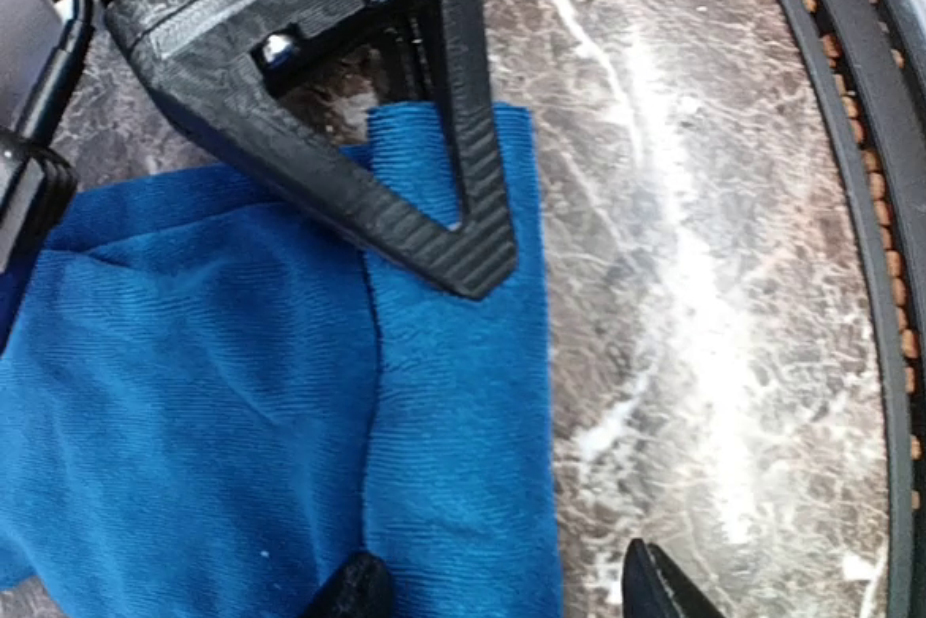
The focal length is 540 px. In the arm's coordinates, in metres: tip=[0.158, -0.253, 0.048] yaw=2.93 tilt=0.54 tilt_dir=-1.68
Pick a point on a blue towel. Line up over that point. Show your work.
Blue towel: pixel (244, 403)
Going straight down, the gripper lands at: (507, 569)
Gap right in the image: about -0.067 m
Gap up in the image: about 0.029 m
Image right, in the arm's axes = (cos(yaw), sin(yaw)) = (cos(2.93), sin(2.93)) = (-0.978, 0.210)
Image up, in the arm's axes = (-sin(yaw), cos(yaw)) = (-0.210, -0.978)
Move = gap right * image right + gap up * image up = -0.067 * (-0.978, 0.210) + 0.029 * (-0.210, -0.978) = (0.059, -0.042) m
New position = tip + move = (0.158, -0.253) + (0.059, -0.042) = (0.217, -0.295) m
Distance to move = sqrt(0.059^2 + (-0.042)^2) = 0.072 m
Already lined up (within 0.02 m)? 0.072 >= 0.02, so no
